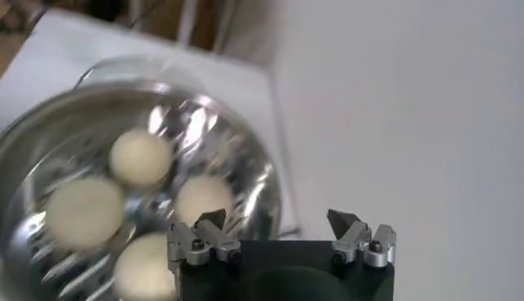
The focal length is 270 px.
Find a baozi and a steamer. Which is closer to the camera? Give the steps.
Baozi: pixel (142, 157), depth ≈ 33.5 cm
Steamer: pixel (237, 147), depth ≈ 40.4 cm
Depths: 33.5 < 40.4
Closer: baozi
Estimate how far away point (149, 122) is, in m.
0.408
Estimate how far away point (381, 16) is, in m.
0.462
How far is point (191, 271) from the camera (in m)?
0.137
